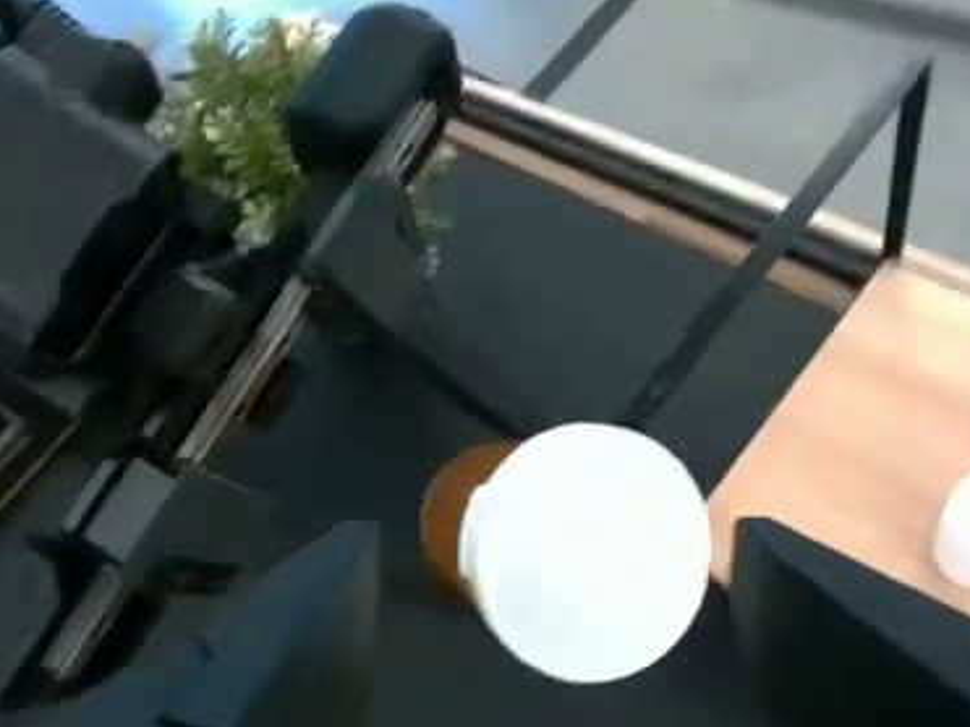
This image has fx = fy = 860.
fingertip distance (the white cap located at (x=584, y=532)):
0.033m.
